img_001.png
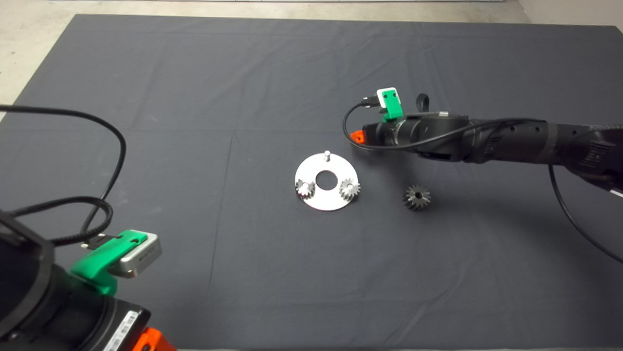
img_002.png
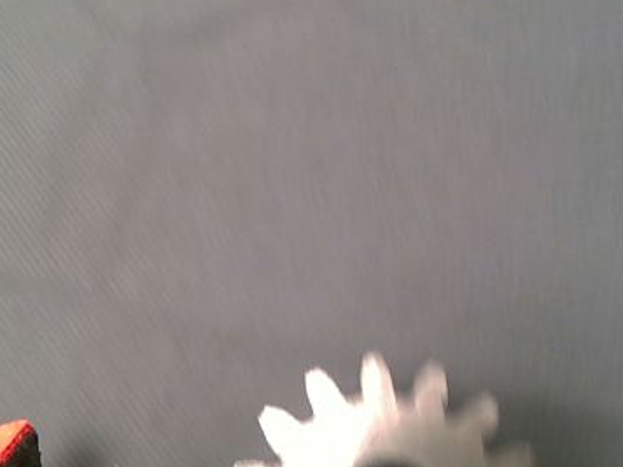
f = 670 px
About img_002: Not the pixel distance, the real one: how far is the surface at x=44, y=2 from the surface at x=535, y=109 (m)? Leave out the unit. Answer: 0.097
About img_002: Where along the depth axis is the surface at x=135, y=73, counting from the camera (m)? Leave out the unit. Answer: 0.129
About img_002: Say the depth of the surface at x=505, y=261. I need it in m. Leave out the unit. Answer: 0.119
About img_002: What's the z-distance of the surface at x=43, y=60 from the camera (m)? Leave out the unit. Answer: 0.130
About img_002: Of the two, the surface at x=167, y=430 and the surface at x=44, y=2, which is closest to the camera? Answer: surface at x=167, y=430
